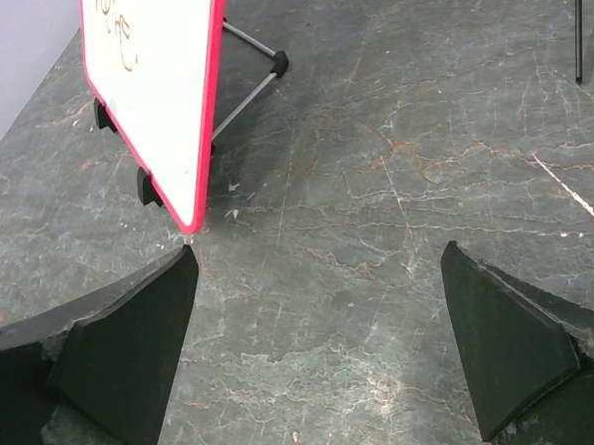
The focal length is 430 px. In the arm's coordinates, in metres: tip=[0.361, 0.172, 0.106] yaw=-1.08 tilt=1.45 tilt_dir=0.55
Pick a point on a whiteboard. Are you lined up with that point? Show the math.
Whiteboard: at (153, 6)
Spot straight below the gripper: (404, 325)
Error right in the image ≈ -0.115 m
Error up in the image ≈ 0.196 m
Image right, in the arm's axes = (cos(yaw), sin(yaw)) = (cos(-1.08), sin(-1.08)) = (0.471, -0.882)
Image up, in the arm's axes = (-sin(yaw), cos(yaw)) = (0.882, 0.471)
Move = error right × image right + error up × image up = -0.115 × (0.471, -0.882) + 0.196 × (0.882, 0.471) = (0.119, 0.194) m
Goal = tip + move = (0.361, 0.172) + (0.119, 0.194) = (0.480, 0.366) m
Distance to move = √(0.119² + 0.194²) = 0.228 m
Lined up (within 0.02 m)? 0.228 ≥ 0.02, so no
